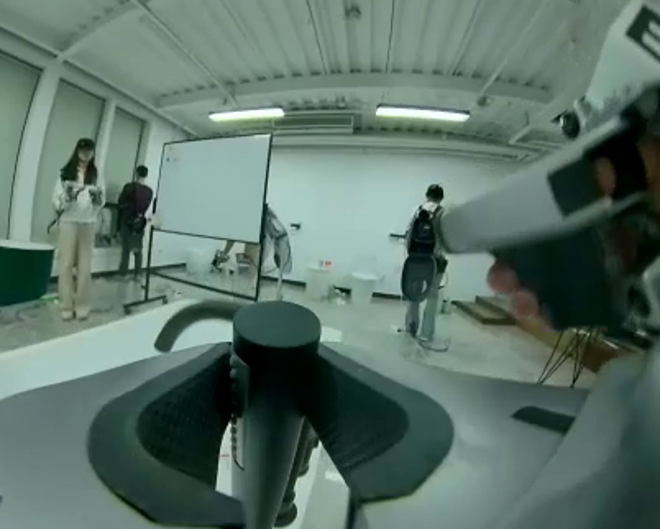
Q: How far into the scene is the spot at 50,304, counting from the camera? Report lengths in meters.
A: 1.72
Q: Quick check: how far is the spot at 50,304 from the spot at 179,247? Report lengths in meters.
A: 3.62
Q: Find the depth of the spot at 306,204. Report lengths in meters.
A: 5.14
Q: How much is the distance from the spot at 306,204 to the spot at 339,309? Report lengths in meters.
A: 2.30
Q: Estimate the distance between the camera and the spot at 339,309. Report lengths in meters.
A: 4.25
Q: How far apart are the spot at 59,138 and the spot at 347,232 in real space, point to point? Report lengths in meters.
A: 5.39
